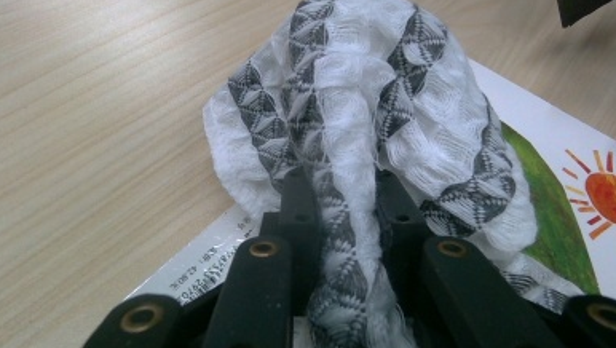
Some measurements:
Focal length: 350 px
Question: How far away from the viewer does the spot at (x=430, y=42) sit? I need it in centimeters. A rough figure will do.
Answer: 9 cm

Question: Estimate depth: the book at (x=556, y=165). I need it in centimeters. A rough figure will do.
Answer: 14 cm

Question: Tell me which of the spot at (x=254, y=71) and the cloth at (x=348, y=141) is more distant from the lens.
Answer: the spot at (x=254, y=71)

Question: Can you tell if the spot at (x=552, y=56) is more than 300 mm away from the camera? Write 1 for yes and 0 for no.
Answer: 0

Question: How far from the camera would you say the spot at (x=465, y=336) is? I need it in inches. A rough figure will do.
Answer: 2 in

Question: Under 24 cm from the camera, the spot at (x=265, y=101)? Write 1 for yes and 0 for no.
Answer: 1

